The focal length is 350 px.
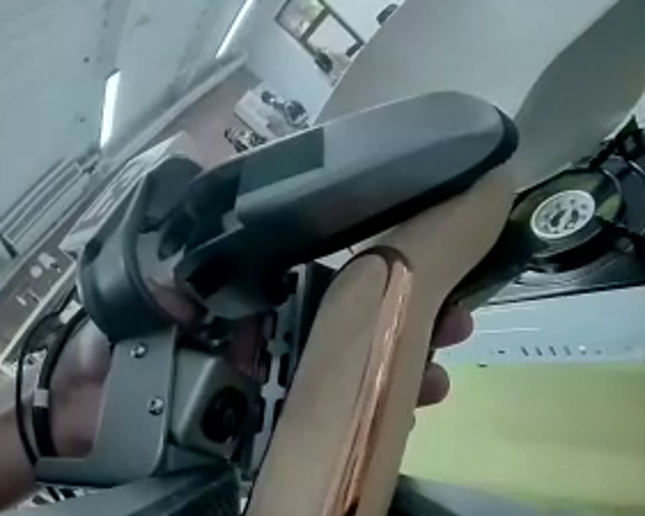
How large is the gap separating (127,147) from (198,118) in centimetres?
127.4

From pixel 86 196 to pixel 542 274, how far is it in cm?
567.0

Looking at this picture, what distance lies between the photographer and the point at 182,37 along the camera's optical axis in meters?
4.418

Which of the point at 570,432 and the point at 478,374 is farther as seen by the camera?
the point at 478,374

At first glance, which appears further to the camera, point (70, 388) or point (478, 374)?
point (478, 374)

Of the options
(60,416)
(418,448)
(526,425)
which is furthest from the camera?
(418,448)

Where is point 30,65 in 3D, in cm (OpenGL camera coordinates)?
(-240.2, 173.9, -225.2)

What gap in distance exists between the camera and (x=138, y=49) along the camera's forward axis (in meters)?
3.672

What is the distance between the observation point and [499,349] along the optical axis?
31.4cm

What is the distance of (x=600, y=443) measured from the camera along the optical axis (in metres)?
0.219

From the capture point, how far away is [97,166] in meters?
4.603

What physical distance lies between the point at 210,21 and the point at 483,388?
19.337ft

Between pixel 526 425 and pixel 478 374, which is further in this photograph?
pixel 478 374

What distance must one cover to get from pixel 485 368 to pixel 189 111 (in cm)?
622.2

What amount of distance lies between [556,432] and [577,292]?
0.123m

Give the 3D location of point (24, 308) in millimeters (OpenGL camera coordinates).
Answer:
(-3918, -552, -3632)

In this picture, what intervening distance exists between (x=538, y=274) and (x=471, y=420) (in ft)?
0.535

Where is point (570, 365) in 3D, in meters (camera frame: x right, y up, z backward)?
(0.232, -0.093, -0.279)

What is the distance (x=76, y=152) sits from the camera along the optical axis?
4.029 m

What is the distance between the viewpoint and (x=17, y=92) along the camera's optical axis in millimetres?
2341

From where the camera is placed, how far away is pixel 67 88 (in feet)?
9.733

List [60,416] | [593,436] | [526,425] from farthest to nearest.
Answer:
1. [526,425]
2. [593,436]
3. [60,416]

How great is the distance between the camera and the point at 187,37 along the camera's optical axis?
4523 mm
